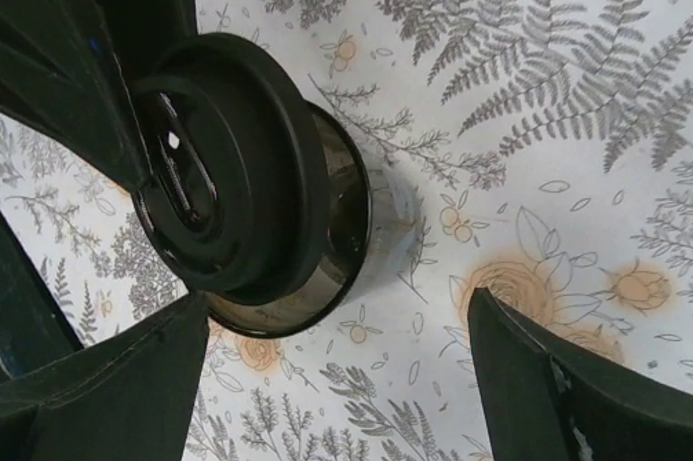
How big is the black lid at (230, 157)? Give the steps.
True size ≈ 8.4 cm
Opposite edges: (228, 34), (234, 301)
Apparent size = √((234 − 228)² + (301 − 34)²) = 267 px
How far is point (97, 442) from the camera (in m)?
0.084
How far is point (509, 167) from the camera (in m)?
0.249
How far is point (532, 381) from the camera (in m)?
0.101
